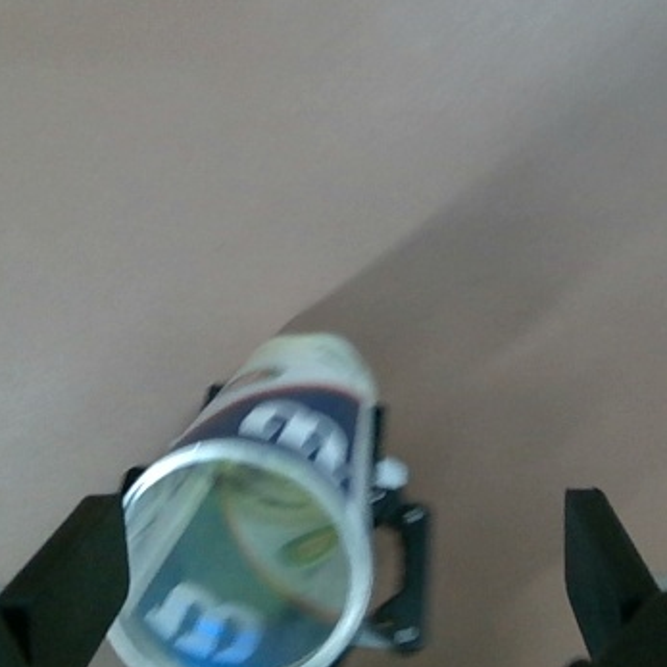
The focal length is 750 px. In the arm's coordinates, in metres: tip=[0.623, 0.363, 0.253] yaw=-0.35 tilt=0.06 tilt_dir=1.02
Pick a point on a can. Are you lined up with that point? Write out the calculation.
Can: pixel (248, 523)
Where the gripper would land: (367, 313)
Error right in the picture ~ -0.037 m
Error up in the picture ~ -0.043 m
Picture right, in the arm's axes = (cos(yaw), sin(yaw)) = (cos(-0.35), sin(-0.35)) = (0.939, -0.343)
Picture up, in the arm's axes = (-sin(yaw), cos(yaw)) = (0.343, 0.939)
Move = error right * picture right + error up * picture up = -0.037 * (0.939, -0.343) + (-0.043) * (0.343, 0.939) = (-0.049, -0.028) m
Target = tip + move = (0.623, 0.363) + (-0.049, -0.028) = (0.574, 0.335) m
Length of the move = sqrt((-0.049)**2 + (-0.028)**2) = 0.056 m
Lined up (within 0.02 m)? 0.056 >= 0.02, so no
